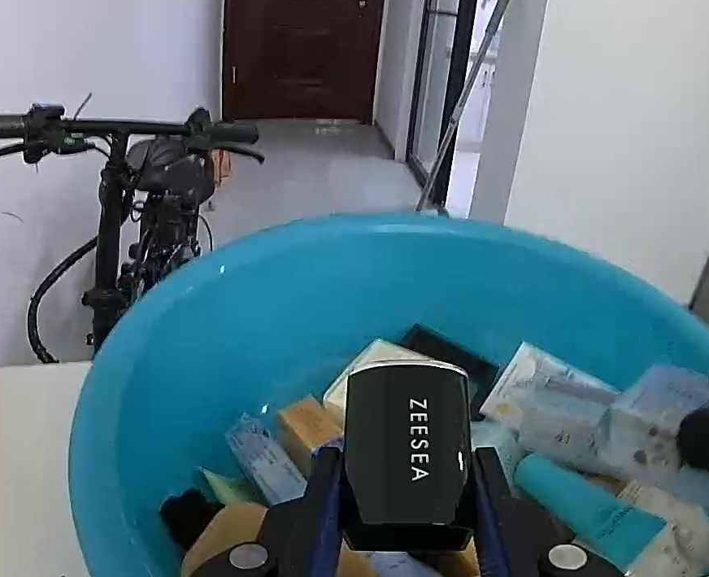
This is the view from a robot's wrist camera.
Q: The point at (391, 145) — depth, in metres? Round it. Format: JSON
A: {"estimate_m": 3.5}
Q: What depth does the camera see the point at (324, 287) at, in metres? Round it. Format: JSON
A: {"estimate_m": 0.3}
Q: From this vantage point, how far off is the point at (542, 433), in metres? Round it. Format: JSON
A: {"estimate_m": 0.2}
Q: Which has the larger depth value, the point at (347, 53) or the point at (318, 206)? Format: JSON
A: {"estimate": "point at (347, 53)"}
